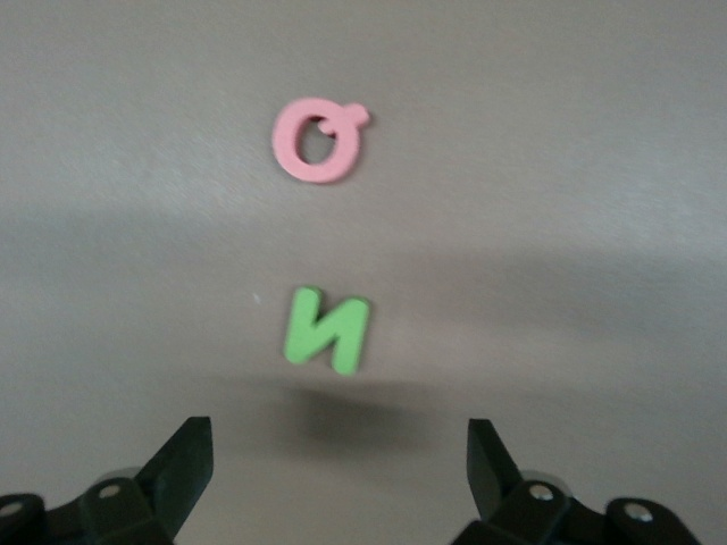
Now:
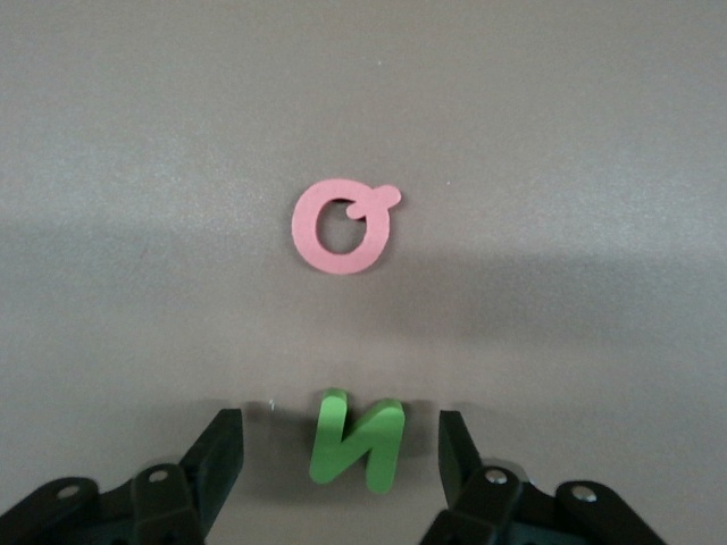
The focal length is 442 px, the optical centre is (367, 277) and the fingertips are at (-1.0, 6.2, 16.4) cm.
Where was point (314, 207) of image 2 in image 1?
[290, 122]
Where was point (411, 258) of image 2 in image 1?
[381, 172]
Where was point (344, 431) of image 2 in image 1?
[315, 320]
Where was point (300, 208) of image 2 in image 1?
[279, 123]
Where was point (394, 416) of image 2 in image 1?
[358, 307]
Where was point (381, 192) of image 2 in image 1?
[350, 110]
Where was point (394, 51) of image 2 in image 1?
out of view
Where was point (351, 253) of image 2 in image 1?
[325, 164]
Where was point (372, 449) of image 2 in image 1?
[339, 336]
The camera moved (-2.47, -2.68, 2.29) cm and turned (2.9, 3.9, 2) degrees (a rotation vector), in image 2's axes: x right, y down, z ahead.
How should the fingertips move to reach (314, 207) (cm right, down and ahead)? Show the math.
In image 1: (290, 122)
Lens distortion: small
With the camera's turn undone = (290, 122) rotated by (-2.9, -3.9, -2) degrees = (255, 148)
Disparity in x = 255 - 314 = -59 px
Pixels from centre = 255 - 367 = -112 px
Depth = (focal length * move right - pixels from centre * move ahead) / disparity = (442 * (-2.47) - (-112) * 2.29) / (-59) = (-1091.74 - (-256.48)) / (-59) = -835.26 / (-59) = 14.2 cm
Right of the camera = (x - centre x) * depth / focal length = (314 - 367) * 14.2 / 442 = -1.7 cm
Down from the camera = (y - centre y) * depth / focal length = (207 - 277) * 14.2 / 442 = -2.2 cm
Offset = (right, down, depth) - fingertips = (-1.7, -2.2, 14.2) - (-1.0, 6.2, 16.4) = (-0.7, -8.4, -2.2) cm
If I closed now, would that point be between the fingertips? no
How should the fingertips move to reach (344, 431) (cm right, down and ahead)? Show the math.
In image 1: (315, 320)
Lens distortion: small
With the camera's turn undone = (315, 320) rotated by (-2.9, -3.9, -2) degrees = (286, 346)
Disparity in y = 346 - 431 = -85 px
Pixels from centre = 346 - 277 = 69 px
Depth = (focal length * move down - pixels from centre * move ahead) / disparity = (442 * (-2.68) - 69 * 2.29) / (-85) = (-1184.56 - 158.01) / (-85) = -1342.57 / (-85) = 15.8 cm
Right of the camera = (x - centre x) * depth / focal length = (344 - 367) * 15.8 / 442 = -0.8 cm
Down from the camera = (y - centre y) * depth / focal length = (431 - 277) * 15.8 / 442 = 5.5 cm
Offset = (right, down, depth) - fingertips = (-0.8, 5.5, 15.8) - (-1.0, 6.2, 16.4) = (0.2, -0.7, -0.6) cm
If I closed now, would that point be between the fingertips? yes
